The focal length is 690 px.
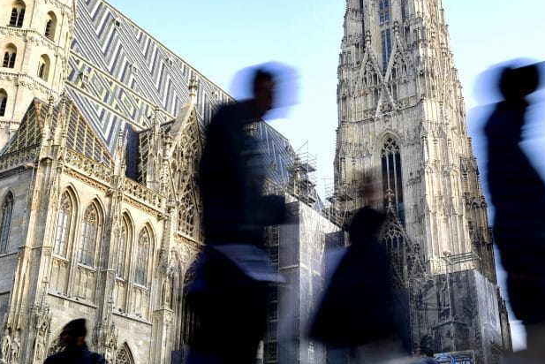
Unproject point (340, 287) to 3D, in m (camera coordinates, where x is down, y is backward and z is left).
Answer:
(0.62, -4.01, -0.40)

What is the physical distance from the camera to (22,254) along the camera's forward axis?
22.1 m

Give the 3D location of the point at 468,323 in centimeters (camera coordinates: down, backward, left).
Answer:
(692, -3312, -959)

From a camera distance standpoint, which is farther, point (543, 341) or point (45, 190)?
point (45, 190)

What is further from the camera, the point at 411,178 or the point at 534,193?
the point at 411,178

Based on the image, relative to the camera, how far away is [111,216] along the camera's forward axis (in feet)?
82.9

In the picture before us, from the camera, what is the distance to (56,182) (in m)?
23.4

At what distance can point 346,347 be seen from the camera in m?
3.88

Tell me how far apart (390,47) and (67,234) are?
28460 mm

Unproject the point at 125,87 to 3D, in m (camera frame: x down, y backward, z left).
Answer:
(-4.69, -35.15, 7.28)

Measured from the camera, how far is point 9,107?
2671 centimetres

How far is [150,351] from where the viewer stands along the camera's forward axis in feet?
83.5

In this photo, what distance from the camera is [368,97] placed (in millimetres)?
43999

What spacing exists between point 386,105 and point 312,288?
16101 millimetres

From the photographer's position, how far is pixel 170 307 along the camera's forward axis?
87.7ft

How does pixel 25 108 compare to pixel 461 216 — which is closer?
pixel 25 108

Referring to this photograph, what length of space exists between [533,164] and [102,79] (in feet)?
104

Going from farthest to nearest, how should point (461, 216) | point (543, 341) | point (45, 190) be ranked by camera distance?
point (461, 216) → point (45, 190) → point (543, 341)

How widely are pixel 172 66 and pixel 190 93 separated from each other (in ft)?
22.5

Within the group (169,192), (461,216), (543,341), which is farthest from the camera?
(461,216)

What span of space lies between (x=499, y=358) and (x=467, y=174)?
12.7m

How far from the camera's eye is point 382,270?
401cm

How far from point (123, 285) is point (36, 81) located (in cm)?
885
